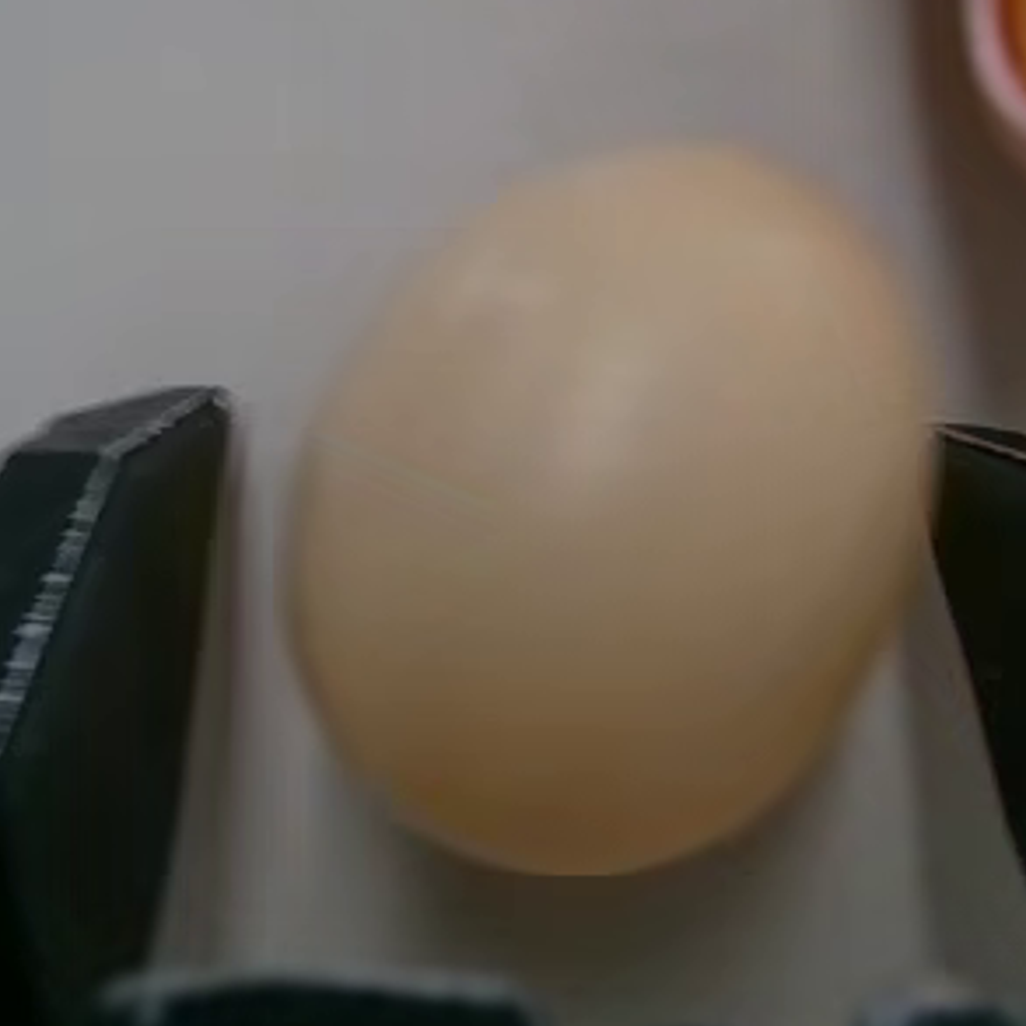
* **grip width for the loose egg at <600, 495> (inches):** 1.4
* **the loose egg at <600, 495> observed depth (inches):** 3.0
